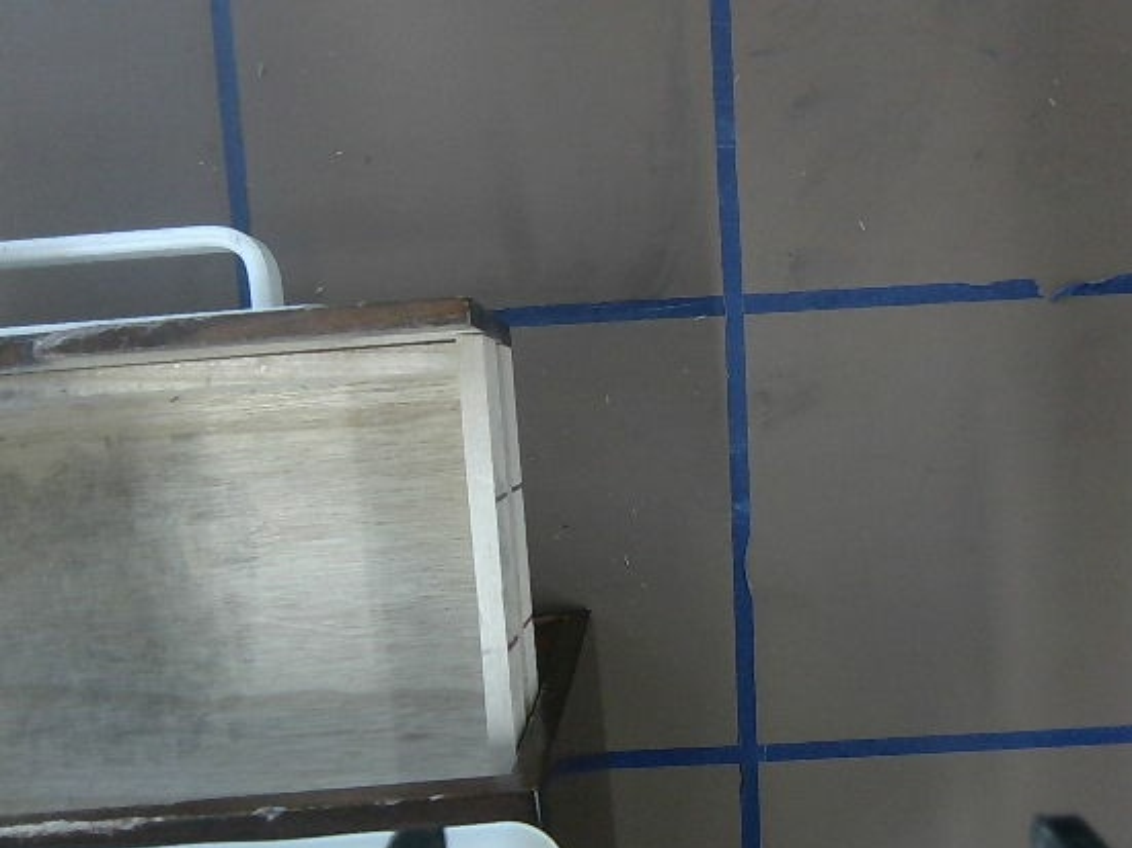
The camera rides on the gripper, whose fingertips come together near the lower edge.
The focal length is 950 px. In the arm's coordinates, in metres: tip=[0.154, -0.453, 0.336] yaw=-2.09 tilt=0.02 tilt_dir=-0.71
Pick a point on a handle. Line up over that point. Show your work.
Handle: at (190, 241)
Where the gripper would land: (687, 552)
Error right in the picture ~ -0.173 m
Error up in the picture ~ 0.135 m
Picture right, in the arm's axes = (cos(yaw), sin(yaw)) = (cos(-2.09), sin(-2.09)) = (-0.496, -0.868)
Picture up, in the arm's axes = (-sin(yaw), cos(yaw)) = (0.868, -0.496)
Move = error right * picture right + error up * picture up = -0.173 * (-0.496, -0.868) + 0.135 * (0.868, -0.496) = (0.203, 0.083) m
Goal = tip + move = (0.154, -0.453) + (0.203, 0.083) = (0.357, -0.370) m
Length of the move = sqrt(0.203**2 + 0.083**2) = 0.219 m
Lined up already (within 0.02 m)? 0.219 >= 0.02, so no
